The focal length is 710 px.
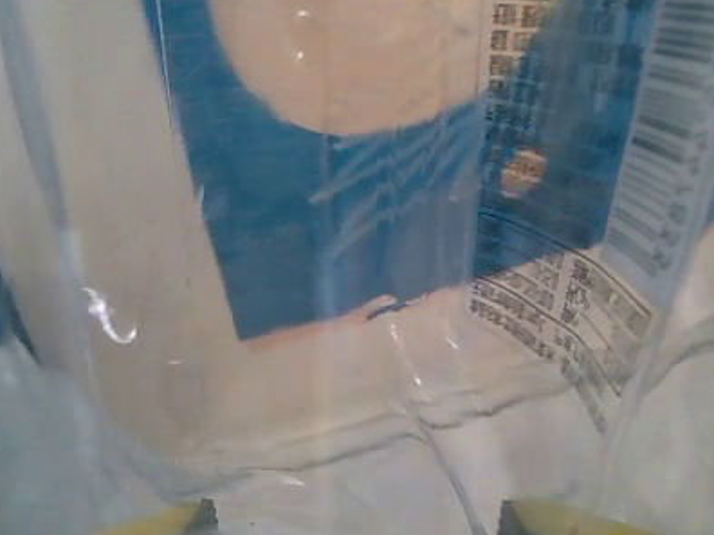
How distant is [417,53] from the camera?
13.60 inches

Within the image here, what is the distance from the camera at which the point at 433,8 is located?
1.088ft

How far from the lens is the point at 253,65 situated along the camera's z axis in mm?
326

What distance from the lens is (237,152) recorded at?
361 millimetres

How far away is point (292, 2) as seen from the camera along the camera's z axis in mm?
310

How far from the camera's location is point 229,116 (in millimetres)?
340

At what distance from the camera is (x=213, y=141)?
0.352 m

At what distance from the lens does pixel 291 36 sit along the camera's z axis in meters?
0.321
